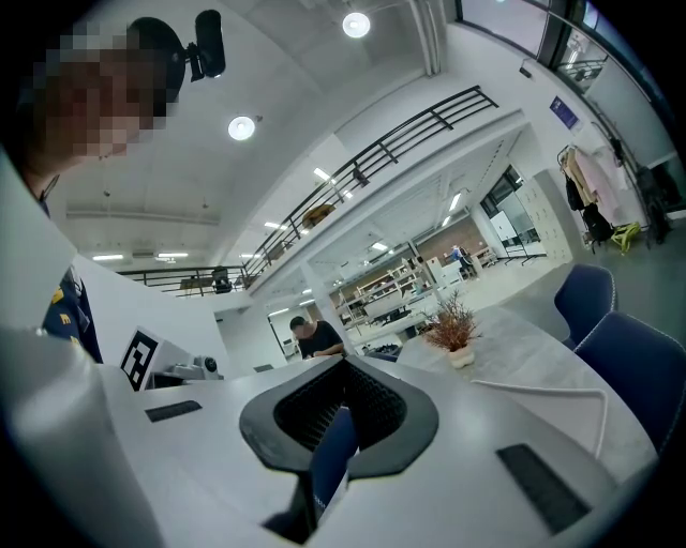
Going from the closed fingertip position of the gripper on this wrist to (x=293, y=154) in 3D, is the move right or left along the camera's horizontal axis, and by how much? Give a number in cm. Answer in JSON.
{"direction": "left", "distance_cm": 129.3}

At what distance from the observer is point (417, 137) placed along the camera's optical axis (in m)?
2.335

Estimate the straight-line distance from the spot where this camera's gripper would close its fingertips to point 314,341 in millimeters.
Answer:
1726

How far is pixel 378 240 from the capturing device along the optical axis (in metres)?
4.601

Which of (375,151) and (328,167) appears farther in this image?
(328,167)

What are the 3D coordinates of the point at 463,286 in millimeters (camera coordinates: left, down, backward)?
(-3619, 257, -4275)

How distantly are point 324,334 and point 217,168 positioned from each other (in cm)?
490.9

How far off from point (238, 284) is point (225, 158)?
3777mm

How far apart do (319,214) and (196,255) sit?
5.820 metres

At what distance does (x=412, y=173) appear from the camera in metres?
2.283

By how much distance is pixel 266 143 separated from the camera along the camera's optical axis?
3195 mm

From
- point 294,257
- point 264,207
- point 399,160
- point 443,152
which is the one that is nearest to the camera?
point 443,152

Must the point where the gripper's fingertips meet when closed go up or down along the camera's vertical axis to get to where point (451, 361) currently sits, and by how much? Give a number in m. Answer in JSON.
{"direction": "down", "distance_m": 0.269}

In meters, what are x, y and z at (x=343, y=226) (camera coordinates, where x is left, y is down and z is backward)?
(0.009, -0.961, -2.943)

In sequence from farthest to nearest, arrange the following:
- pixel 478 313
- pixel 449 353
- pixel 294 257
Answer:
pixel 294 257 → pixel 478 313 → pixel 449 353

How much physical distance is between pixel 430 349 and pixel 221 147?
5.289 meters

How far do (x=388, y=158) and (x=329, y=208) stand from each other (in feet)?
5.392

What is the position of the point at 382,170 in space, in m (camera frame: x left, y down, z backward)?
(-0.731, -2.063, -2.749)

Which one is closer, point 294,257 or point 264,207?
point 294,257

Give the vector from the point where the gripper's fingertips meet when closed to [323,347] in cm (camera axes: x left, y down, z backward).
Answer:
(21.8, 69.9, -156.1)

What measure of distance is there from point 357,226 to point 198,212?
5.128m

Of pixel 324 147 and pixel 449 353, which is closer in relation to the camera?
pixel 449 353

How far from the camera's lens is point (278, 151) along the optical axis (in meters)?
3.400

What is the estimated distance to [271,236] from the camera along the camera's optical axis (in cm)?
417.7

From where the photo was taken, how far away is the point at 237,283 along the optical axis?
4808mm

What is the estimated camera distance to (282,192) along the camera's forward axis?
5194mm

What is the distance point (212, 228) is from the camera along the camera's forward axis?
4713 mm
